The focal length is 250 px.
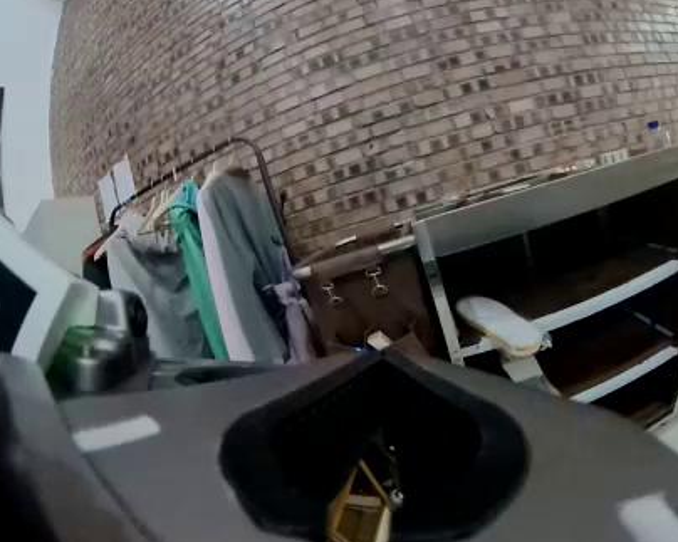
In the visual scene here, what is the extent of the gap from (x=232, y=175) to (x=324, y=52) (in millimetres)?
642

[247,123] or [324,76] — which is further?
[247,123]

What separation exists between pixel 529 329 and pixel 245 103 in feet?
4.339

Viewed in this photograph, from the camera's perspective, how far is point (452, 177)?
85.1 cm

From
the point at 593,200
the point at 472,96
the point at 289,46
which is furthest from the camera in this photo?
the point at 289,46

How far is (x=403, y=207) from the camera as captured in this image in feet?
3.083

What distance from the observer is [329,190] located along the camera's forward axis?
1.000 m

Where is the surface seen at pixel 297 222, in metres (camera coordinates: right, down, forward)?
(-0.179, -0.204, 1.082)

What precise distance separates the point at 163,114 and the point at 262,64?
2.144 ft

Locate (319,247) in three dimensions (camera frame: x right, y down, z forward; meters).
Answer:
(-0.083, -0.098, 1.089)

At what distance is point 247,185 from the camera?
0.874 metres

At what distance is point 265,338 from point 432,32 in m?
1.230

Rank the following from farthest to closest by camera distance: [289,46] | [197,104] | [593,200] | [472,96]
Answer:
[197,104]
[289,46]
[472,96]
[593,200]

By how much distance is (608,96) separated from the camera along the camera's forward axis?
1.736ft

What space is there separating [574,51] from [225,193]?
1467 millimetres

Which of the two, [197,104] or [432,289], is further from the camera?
[197,104]

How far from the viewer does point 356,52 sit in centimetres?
79.3

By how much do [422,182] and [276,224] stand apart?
0.578 meters

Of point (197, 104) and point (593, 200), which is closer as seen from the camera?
point (593, 200)

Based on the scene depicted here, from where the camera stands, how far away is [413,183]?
90.1 centimetres

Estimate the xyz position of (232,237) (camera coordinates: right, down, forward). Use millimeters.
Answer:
(-303, -88, 709)

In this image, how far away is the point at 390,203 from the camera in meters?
0.950

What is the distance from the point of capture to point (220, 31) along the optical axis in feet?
2.956
